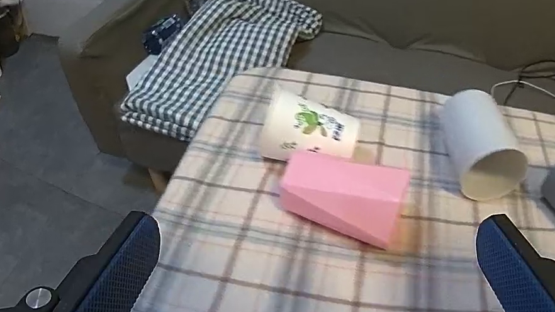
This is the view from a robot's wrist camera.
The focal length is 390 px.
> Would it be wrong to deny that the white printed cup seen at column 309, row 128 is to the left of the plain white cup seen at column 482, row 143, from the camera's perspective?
Yes
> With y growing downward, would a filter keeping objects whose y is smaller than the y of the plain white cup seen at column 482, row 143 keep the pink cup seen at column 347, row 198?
No
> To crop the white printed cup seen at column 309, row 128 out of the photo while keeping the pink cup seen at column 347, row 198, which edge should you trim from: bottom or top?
Top
